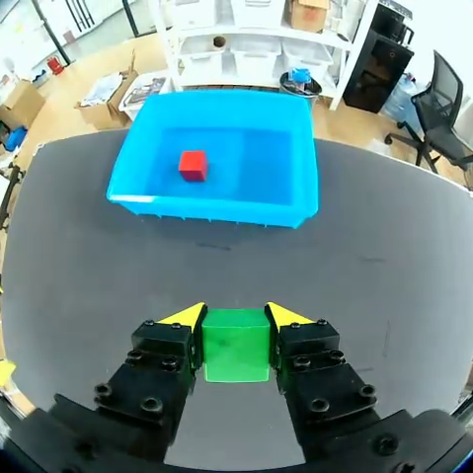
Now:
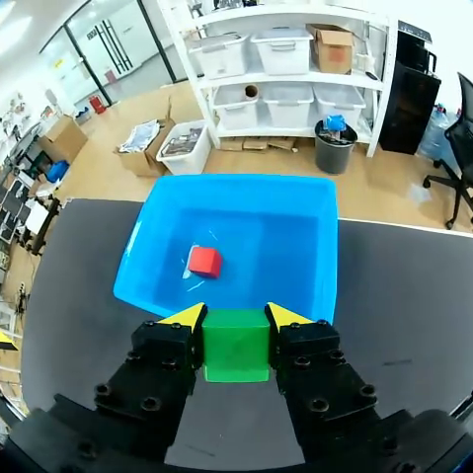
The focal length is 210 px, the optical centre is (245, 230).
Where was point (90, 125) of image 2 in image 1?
[47, 87]
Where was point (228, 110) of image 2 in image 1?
[194, 59]
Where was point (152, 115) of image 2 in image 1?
[113, 68]
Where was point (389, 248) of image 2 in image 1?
[355, 163]
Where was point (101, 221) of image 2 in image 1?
[79, 154]
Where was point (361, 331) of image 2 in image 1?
[338, 226]
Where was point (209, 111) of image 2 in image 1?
[174, 60]
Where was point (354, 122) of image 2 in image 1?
[319, 77]
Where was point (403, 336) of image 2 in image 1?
[375, 236]
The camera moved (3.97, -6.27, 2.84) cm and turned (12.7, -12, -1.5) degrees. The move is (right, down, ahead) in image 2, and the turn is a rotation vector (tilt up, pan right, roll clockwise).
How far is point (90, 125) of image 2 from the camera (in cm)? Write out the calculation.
In image 1: (47, 87)
Lens distortion: too large to triangulate
Depth by eye ≈ 255.4 cm
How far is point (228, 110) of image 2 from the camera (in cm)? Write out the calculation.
In image 1: (194, 59)
Lens distortion: too large to triangulate
Depth by eye ≈ 115.6 cm
